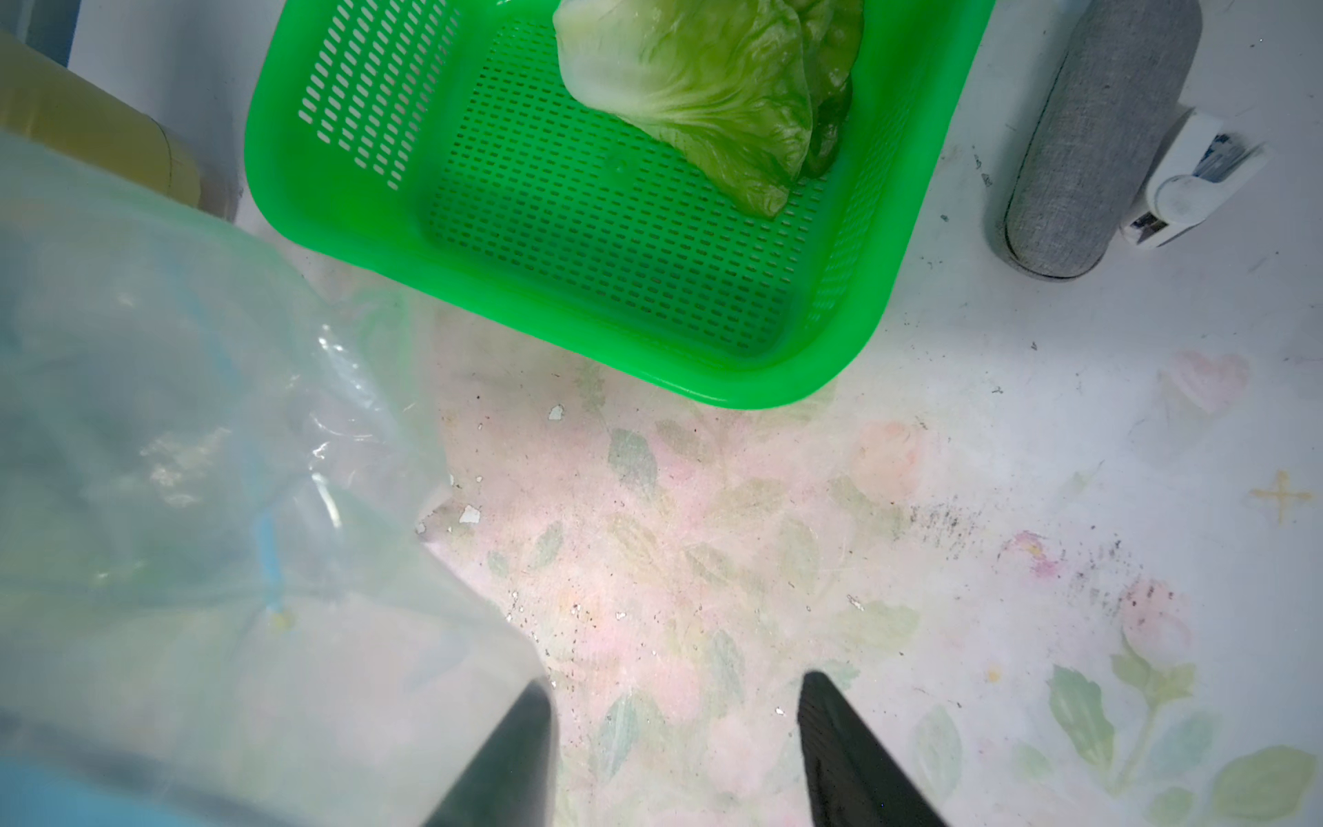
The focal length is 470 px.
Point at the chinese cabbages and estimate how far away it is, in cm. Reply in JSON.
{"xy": [706, 87], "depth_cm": 24.6}
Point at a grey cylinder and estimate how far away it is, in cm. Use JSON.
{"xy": [1095, 136], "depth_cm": 24.9}
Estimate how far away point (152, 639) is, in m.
0.380
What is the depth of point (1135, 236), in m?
0.263
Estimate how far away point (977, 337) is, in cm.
28.4
